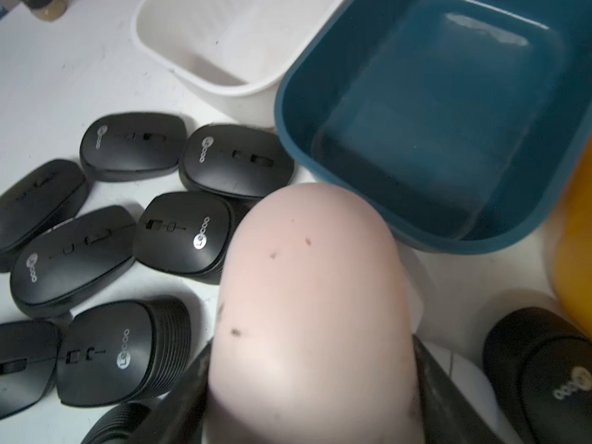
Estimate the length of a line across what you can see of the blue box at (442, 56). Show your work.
True span: about 16.6 cm
Opposite edges: (340, 4), (591, 132)
Span in the image = sqrt((591 - 340)^2 + (132 - 4)^2) = 282 px
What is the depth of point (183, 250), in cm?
19.5
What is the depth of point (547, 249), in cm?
18.6
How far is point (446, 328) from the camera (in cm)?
17.9
